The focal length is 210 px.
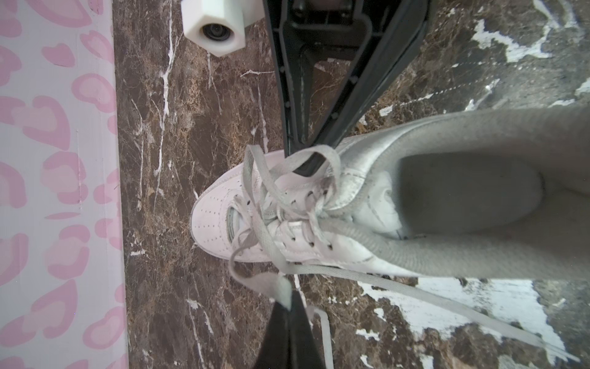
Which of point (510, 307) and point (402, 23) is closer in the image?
point (402, 23)

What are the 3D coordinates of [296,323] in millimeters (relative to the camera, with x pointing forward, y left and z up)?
(73, -3, -46)

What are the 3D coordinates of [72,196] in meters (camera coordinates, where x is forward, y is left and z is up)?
(0.324, 0.336, -0.017)

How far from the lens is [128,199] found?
340 millimetres

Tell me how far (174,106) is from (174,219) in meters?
0.15

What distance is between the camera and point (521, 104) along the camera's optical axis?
149mm

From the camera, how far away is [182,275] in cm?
29.1

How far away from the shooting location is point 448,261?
0.290 ft

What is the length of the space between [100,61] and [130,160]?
18.1cm

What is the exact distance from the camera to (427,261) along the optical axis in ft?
0.30

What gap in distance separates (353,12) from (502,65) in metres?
0.15

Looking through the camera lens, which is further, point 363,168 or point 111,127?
point 111,127

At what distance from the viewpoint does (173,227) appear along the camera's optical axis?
0.30 meters

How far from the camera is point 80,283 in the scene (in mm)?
329

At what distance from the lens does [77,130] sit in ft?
1.08

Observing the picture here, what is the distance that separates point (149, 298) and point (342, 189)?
367mm

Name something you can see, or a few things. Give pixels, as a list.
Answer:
- laces [284,195]

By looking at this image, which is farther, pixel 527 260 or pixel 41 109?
pixel 41 109
